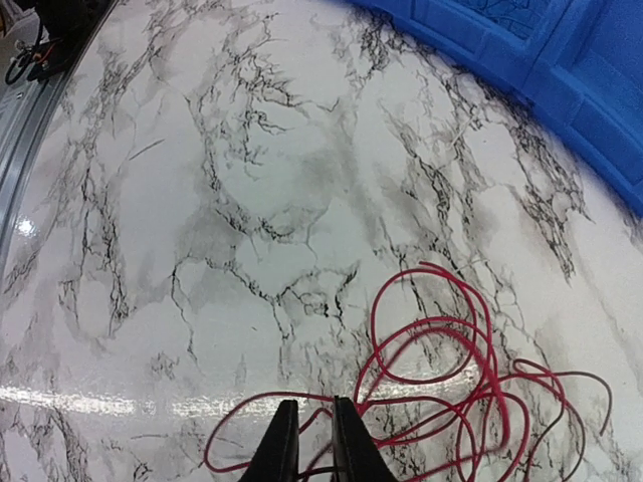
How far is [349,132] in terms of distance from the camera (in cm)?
22.0

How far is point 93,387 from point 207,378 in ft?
0.232

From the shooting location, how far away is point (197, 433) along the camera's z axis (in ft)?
0.477

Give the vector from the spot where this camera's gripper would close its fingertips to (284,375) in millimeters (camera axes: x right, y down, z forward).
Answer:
(-15, 14, 64)

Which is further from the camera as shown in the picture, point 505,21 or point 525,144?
point 505,21

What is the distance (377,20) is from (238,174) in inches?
8.44

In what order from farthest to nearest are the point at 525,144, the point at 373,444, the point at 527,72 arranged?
the point at 525,144, the point at 527,72, the point at 373,444

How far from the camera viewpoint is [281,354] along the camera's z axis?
16.2 cm

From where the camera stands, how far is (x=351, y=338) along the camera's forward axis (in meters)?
0.164

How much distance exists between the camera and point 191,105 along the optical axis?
23.9 cm

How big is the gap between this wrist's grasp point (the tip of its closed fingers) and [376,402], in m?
0.069

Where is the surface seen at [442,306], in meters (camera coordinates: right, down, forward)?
(0.067, 0.035, 0.169)

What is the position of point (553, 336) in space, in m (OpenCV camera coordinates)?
(0.135, 0.055, 0.157)

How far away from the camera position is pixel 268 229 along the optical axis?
0.629ft

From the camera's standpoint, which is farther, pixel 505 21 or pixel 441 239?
pixel 505 21

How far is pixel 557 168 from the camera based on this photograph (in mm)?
206

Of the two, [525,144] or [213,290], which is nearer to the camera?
[213,290]

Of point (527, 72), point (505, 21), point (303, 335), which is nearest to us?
point (303, 335)

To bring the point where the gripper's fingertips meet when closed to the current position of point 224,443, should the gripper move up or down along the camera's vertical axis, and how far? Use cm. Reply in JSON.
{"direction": "down", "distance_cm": 4.7}

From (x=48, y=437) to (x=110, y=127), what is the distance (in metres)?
0.229

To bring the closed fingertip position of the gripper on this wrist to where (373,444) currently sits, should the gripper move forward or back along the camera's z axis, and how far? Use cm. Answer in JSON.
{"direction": "back", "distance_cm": 2.6}

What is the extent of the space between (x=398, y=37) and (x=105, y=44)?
0.315m

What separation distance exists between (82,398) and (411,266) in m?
0.199

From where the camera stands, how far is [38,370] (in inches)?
6.16

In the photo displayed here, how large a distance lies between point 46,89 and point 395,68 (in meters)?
0.361

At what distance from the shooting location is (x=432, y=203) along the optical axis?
195 millimetres

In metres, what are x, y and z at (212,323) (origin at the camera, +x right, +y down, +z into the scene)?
(-0.052, 0.044, 0.170)
